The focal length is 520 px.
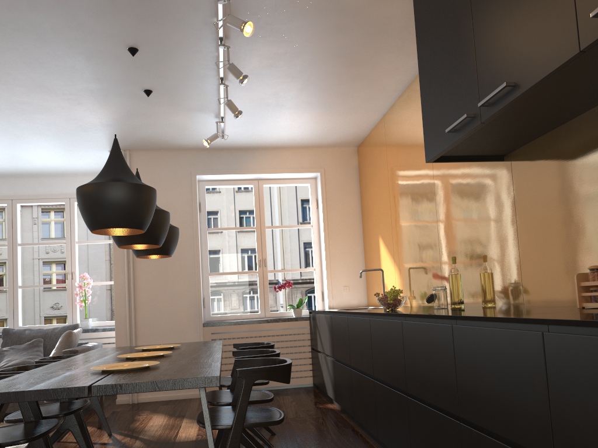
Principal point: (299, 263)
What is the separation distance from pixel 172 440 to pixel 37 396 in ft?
6.30

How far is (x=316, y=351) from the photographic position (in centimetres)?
561

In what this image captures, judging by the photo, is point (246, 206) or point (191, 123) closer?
point (191, 123)

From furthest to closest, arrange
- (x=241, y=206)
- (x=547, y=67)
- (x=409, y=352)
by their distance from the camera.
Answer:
(x=241, y=206), (x=409, y=352), (x=547, y=67)

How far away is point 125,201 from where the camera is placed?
2.62m

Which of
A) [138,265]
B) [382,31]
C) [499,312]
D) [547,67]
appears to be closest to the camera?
[547,67]

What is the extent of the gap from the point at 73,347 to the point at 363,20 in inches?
160

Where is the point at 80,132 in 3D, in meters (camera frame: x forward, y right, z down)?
(5.12, -2.17, -1.30)

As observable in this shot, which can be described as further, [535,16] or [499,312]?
[499,312]

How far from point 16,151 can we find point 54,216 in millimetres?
57973

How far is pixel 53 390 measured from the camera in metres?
2.16

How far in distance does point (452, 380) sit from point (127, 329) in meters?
4.28

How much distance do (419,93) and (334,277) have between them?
8.00ft

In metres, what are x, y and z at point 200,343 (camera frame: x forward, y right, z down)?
(4.45, -0.85, 0.69)

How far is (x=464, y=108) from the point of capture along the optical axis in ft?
8.05

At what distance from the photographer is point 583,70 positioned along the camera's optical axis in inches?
73.6

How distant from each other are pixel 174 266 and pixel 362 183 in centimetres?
235

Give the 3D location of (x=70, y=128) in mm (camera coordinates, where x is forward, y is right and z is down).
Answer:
(4996, -2212, -1305)

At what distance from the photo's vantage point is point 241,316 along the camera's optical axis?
19.9 feet

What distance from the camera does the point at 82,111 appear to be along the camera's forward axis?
15.1 ft

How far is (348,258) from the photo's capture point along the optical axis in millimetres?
6050

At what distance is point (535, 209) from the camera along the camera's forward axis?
8.95 ft

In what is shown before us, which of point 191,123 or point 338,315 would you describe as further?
point 191,123
